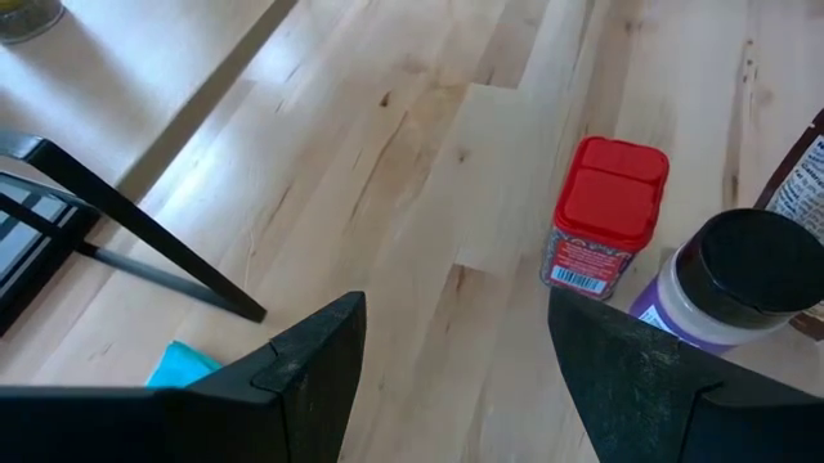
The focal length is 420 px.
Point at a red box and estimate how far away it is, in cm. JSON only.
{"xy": [608, 206], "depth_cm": 20.8}
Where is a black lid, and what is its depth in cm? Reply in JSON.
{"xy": [751, 259], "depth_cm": 15.6}
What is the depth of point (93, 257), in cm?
35.1
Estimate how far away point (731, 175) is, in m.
0.297
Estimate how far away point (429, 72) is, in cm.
40.2
